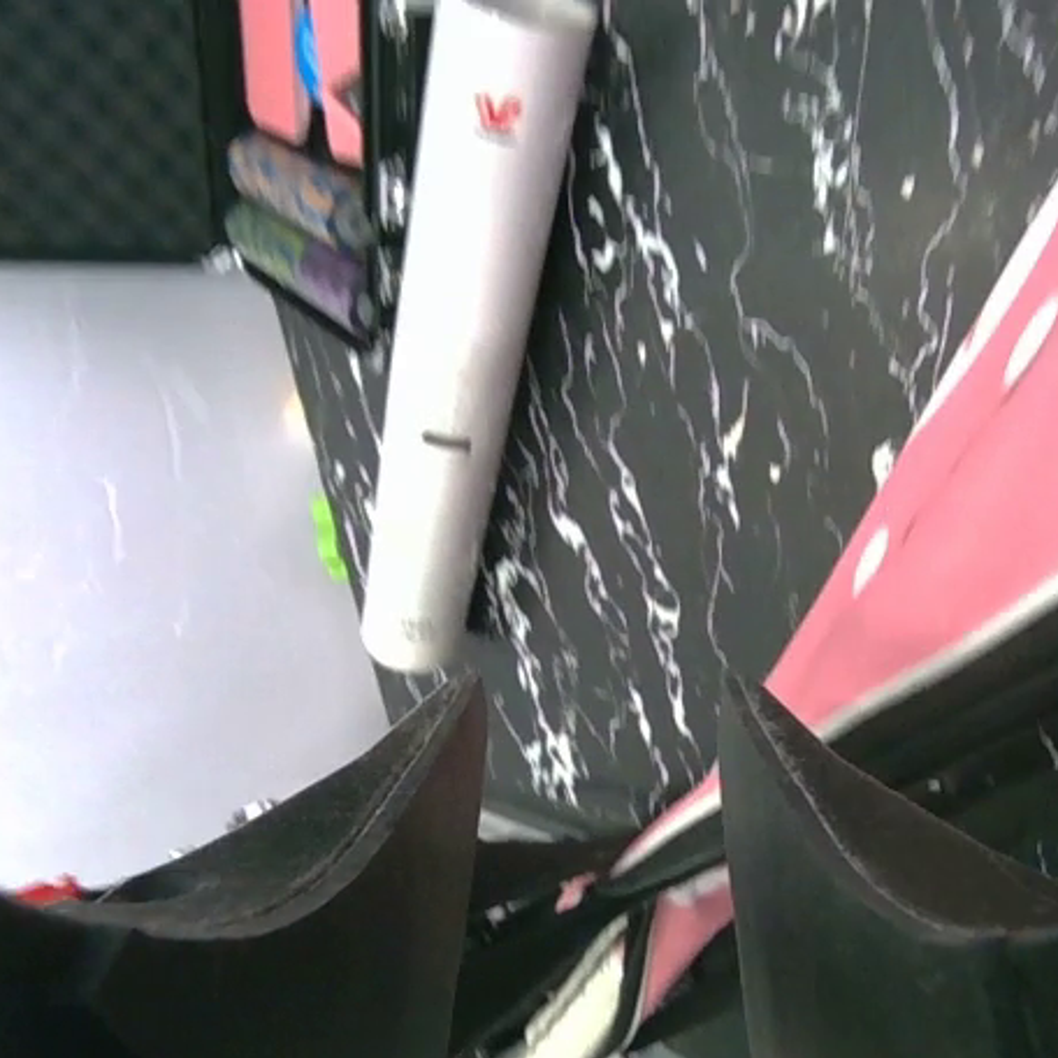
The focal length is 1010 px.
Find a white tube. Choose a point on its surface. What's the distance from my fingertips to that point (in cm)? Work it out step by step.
Where the fingertips would meet: at (600, 702), depth ≈ 14.9 cm
White tube: at (474, 302), depth ≈ 47.5 cm
Ahead = object depth - fingertip depth = 47.5 - 14.9 = 32.6 cm
Right of the fingertips ≈ -6.3 cm
Down from the fingertips ≈ -14.5 cm
Total distance = √(ahead² + right² + down²) = √(32.6² + (-6.3)² + (-14.5)²) = 36.2 cm
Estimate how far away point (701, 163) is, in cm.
40.3
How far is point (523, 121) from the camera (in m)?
0.415
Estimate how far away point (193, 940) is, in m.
0.046
